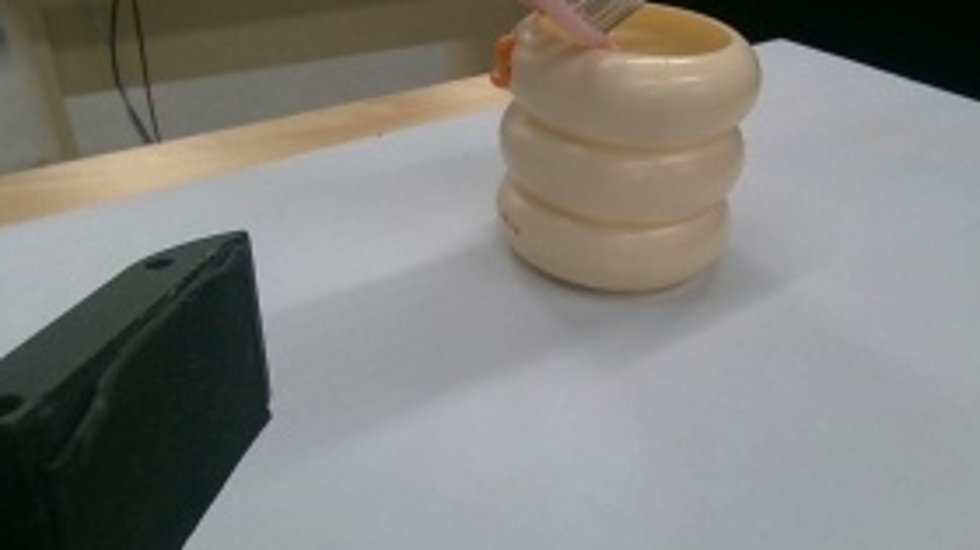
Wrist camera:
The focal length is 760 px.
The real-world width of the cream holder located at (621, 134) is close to 9.6 cm.
